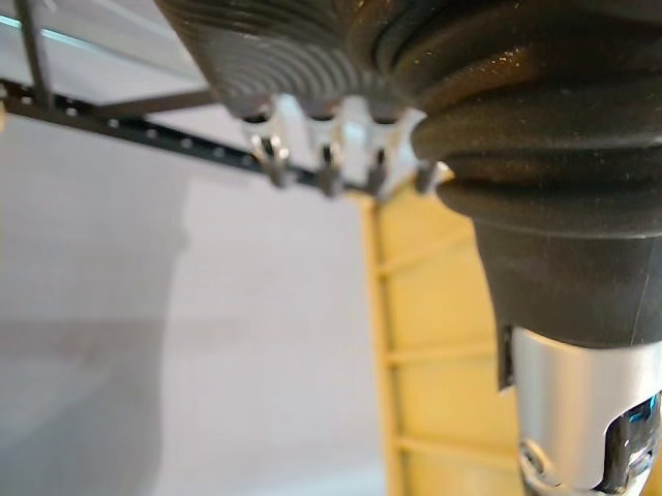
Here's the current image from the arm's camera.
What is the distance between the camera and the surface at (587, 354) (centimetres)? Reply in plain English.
The surface at (587, 354) sits 6.5 centimeters from the camera.

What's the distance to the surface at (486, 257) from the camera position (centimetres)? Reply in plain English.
The distance from the camera to the surface at (486, 257) comes out to 7.4 centimeters.

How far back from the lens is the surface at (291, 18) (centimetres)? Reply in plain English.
The surface at (291, 18) has a depth from the camera of 7.2 centimeters.

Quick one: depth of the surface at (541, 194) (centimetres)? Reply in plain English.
The range from the camera to the surface at (541, 194) is 5.4 centimeters.

